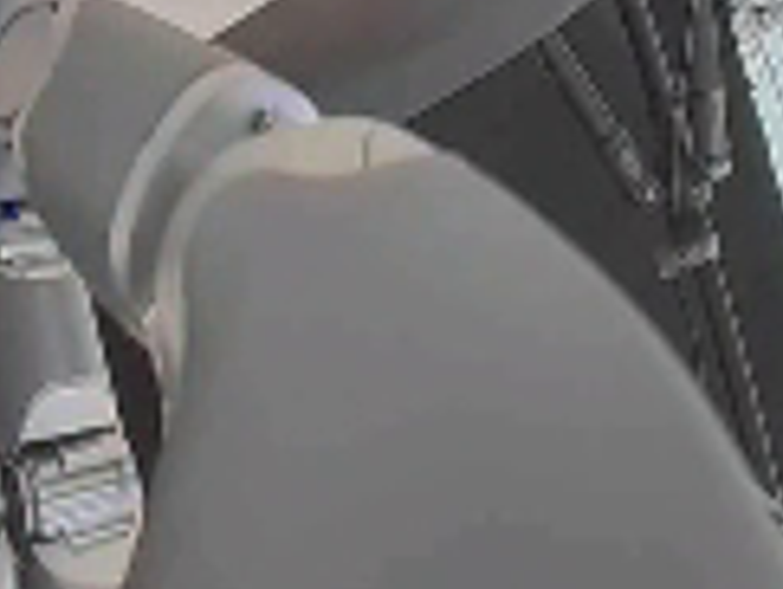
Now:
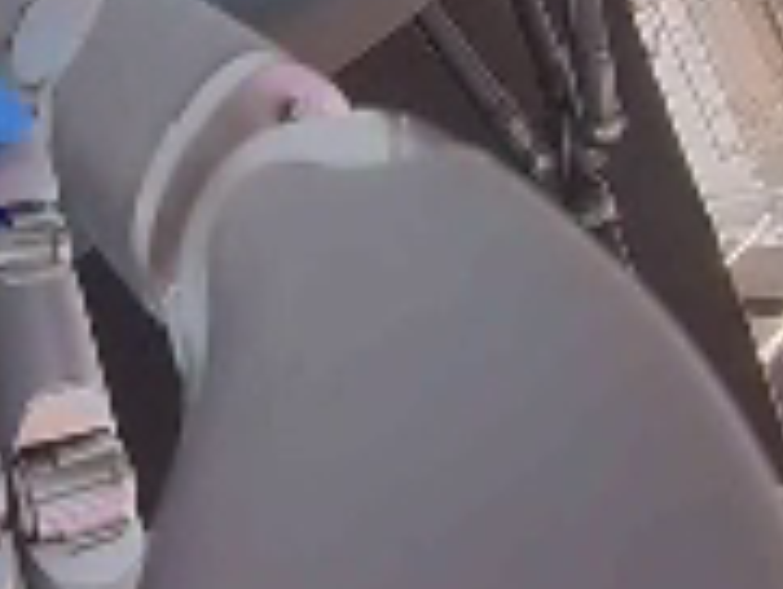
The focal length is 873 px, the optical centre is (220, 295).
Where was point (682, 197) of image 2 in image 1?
[778, 238]
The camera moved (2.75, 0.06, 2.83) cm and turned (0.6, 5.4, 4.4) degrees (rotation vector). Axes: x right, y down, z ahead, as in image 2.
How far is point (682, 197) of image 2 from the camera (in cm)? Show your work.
Same point in image 1: (778, 238)
Lens distortion: too large to triangulate
Depth ≈ 120.6 cm
